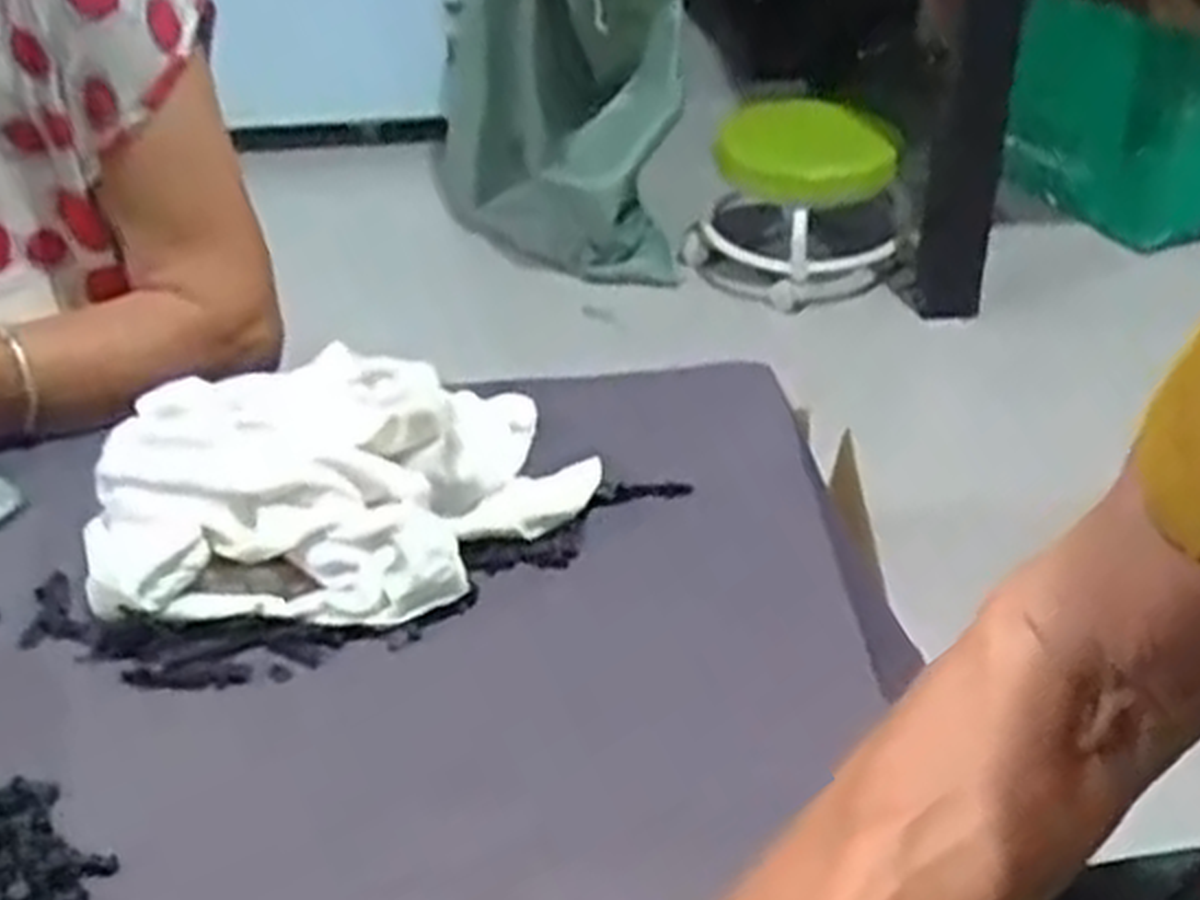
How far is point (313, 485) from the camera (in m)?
0.552
